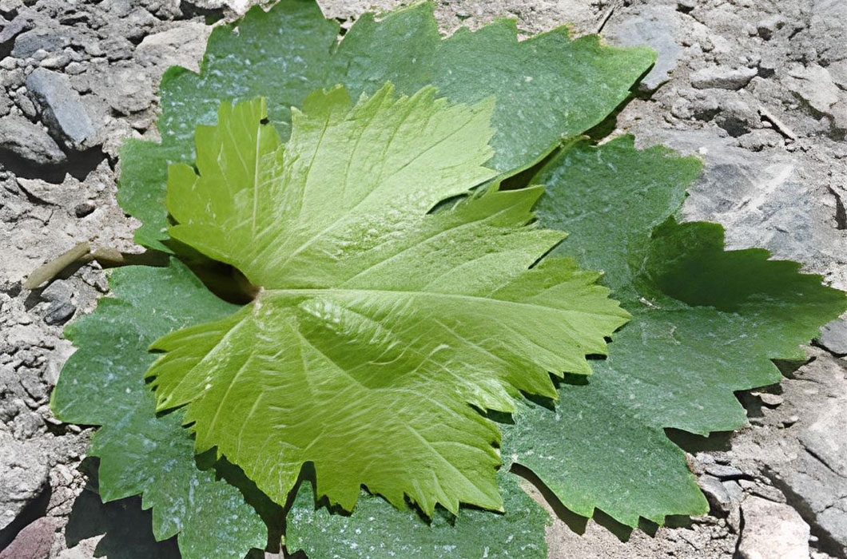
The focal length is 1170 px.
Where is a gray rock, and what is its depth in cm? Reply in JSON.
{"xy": [652, 37], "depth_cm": 31.0}
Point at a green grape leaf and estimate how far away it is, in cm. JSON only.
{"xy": [371, 298], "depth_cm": 27.7}
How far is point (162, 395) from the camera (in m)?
0.278
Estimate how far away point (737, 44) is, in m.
0.310
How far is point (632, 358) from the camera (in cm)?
28.1
